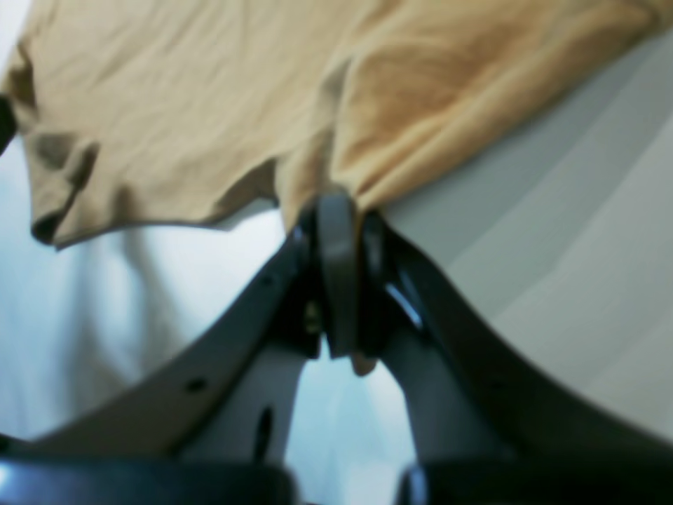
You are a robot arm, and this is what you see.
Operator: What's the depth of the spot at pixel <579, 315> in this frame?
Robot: It's roughly 0.13 m from the lens.
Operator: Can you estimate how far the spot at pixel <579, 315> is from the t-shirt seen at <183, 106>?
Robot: The distance is about 0.26 m.
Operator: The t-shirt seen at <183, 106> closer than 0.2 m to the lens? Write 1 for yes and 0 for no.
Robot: 0
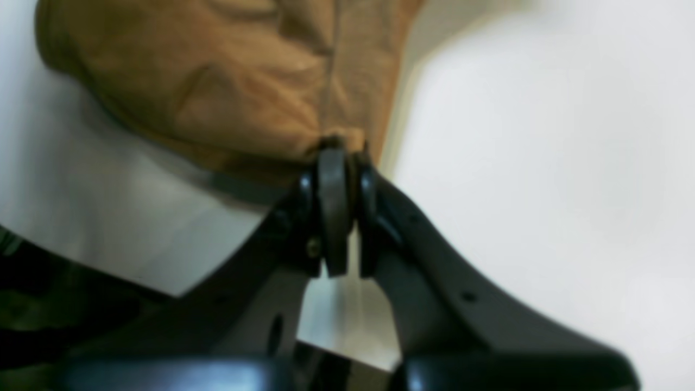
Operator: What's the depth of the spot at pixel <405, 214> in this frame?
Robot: It's roughly 0.08 m from the lens.
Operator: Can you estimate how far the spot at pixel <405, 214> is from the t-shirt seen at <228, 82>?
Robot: The distance is about 0.09 m.
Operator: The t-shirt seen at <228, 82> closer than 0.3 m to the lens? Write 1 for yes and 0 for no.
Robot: 1
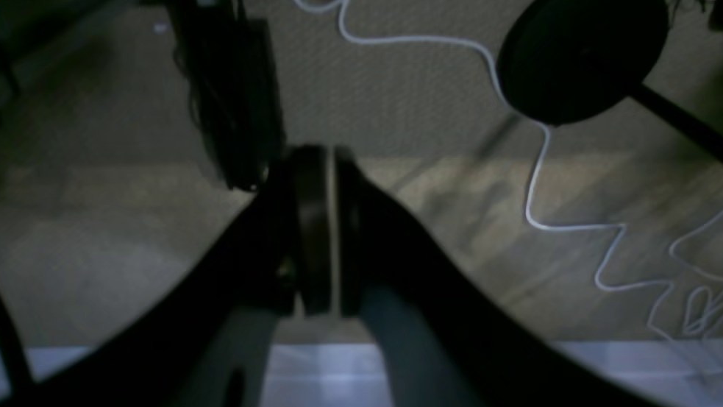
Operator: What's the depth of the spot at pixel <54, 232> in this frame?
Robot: It's roughly 0.69 m from the lens.
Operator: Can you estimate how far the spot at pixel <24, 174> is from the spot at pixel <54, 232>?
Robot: The distance is about 0.13 m.
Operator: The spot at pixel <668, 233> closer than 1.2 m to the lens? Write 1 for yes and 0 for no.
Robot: 1
